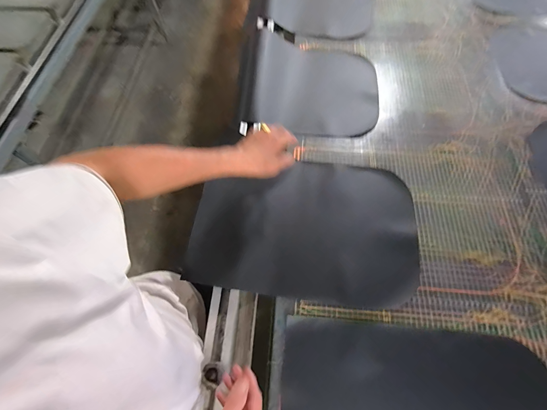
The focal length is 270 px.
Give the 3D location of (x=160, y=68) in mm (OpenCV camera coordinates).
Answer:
(-701, -852, 1653)

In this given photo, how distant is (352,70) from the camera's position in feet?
2.533

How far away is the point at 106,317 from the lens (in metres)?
0.204

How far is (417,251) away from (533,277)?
226 mm

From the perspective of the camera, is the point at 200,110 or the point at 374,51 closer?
the point at 374,51

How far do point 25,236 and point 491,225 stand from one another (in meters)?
0.755

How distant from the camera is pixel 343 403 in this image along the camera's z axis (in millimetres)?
473

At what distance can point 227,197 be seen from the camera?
1.778 feet

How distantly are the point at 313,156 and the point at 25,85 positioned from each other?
33.48 inches

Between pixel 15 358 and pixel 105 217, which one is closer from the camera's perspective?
pixel 15 358

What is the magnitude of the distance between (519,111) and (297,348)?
0.824 m

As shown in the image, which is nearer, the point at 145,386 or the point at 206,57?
the point at 145,386

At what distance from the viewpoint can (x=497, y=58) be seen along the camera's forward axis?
0.837 m

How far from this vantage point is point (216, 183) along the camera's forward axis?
1.754ft

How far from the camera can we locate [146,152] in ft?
1.191

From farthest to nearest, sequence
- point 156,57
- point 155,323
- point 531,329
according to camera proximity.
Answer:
point 156,57 > point 531,329 > point 155,323

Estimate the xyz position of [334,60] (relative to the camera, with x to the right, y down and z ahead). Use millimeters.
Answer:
(180, -426, 784)

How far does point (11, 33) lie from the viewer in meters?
0.967

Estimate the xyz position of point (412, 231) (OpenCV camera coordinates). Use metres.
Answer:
(0.301, 0.057, 0.575)

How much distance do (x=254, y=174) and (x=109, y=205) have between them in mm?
237

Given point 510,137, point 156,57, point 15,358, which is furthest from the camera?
point 156,57

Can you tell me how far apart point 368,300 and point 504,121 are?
1.986 feet

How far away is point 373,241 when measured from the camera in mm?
557
